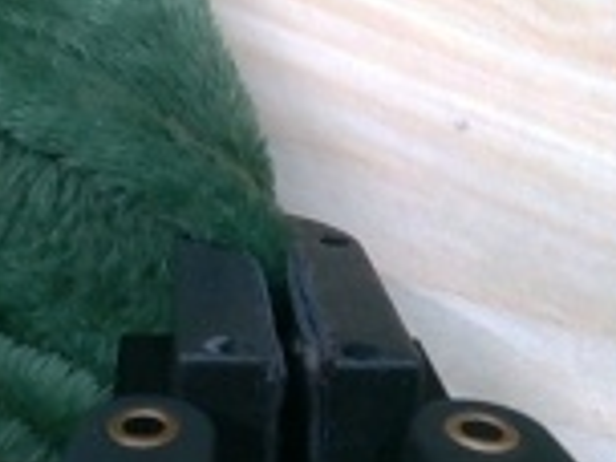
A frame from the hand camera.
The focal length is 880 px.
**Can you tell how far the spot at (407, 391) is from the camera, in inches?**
Approx. 3.0 in.

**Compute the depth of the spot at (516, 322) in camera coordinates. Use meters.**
Approx. 0.128 m.

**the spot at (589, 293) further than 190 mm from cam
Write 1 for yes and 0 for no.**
0

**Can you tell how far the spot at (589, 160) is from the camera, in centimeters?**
Approx. 14.3 cm.

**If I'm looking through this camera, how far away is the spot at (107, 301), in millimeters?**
Approx. 94 mm.

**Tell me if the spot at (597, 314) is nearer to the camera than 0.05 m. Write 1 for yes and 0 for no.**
0

